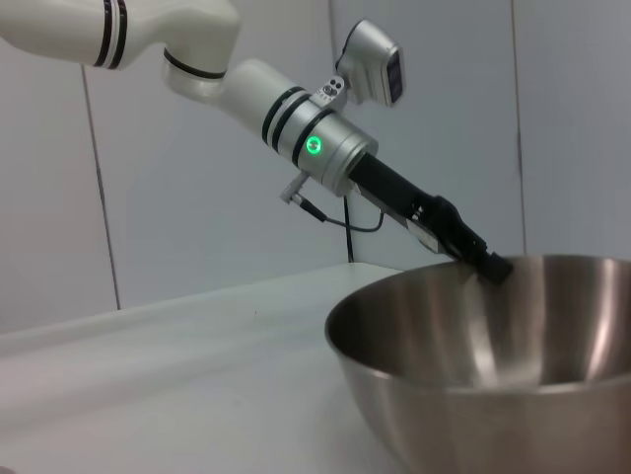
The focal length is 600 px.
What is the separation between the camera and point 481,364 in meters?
0.489

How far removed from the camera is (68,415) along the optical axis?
1.770ft

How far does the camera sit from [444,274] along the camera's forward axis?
504 mm

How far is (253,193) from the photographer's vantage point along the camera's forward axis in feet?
3.273

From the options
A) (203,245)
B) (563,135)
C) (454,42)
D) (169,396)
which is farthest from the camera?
(203,245)

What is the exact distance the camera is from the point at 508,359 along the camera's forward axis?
487 mm

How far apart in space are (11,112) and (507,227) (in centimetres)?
67.8

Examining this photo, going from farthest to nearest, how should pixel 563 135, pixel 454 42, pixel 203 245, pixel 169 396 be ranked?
pixel 203 245, pixel 454 42, pixel 563 135, pixel 169 396

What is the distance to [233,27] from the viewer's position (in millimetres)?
538

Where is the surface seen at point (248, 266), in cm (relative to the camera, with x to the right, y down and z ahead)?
(-12.4, 4.7, 100.5)

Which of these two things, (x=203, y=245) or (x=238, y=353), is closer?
(x=238, y=353)

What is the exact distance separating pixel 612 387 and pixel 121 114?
78.5 centimetres

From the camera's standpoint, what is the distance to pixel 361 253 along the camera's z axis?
42.61 inches

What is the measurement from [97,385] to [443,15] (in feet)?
2.020

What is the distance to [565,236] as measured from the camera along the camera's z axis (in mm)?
678

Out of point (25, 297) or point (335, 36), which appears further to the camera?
point (335, 36)

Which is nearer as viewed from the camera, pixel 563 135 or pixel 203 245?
pixel 563 135

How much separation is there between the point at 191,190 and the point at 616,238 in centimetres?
61.0

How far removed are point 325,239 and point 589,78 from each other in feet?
1.811

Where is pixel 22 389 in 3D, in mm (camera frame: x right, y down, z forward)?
(-307, 154, 616)

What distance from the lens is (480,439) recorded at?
1.000ft

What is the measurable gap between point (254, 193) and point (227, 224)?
0.233 ft

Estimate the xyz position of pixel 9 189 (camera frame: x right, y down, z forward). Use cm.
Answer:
(-42.9, -6.8, 82.7)
